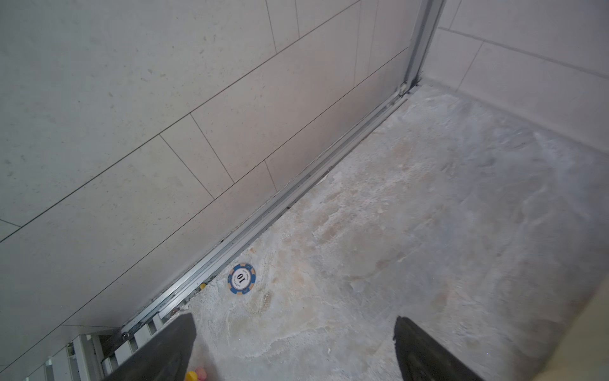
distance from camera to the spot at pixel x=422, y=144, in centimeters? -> About 35.1 centimeters.
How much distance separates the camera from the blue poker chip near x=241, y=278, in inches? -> About 11.5 inches.
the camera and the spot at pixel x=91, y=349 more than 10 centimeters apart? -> Yes.
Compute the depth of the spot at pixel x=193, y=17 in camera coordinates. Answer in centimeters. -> About 16.6 centimeters.
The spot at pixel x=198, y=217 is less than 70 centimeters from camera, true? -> Yes.
